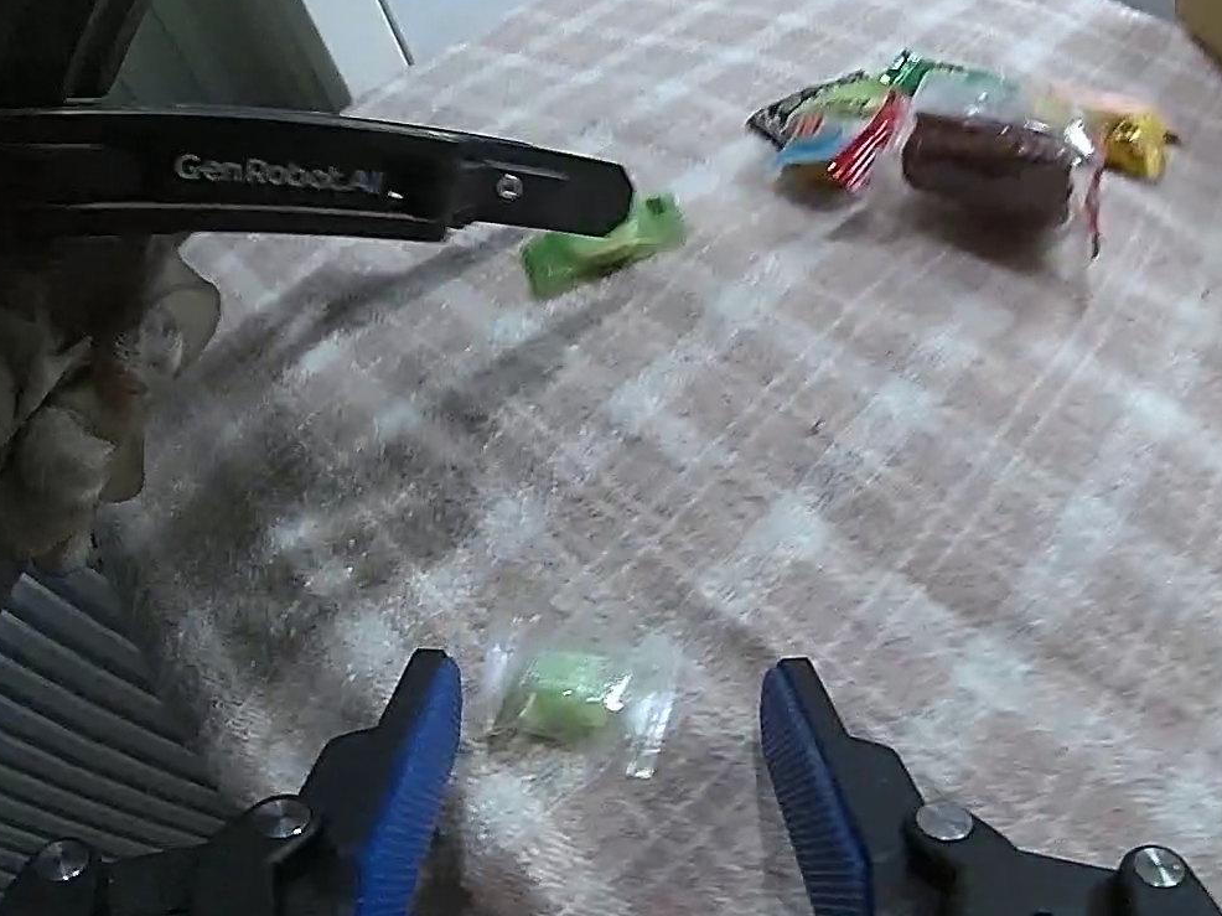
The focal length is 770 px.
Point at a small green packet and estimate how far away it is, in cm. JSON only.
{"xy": [559, 264], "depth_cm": 20.8}
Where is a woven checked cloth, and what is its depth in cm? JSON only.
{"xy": [1151, 543], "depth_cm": 12.4}
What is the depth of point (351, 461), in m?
0.189
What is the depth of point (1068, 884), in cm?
6.7
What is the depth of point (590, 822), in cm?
12.5
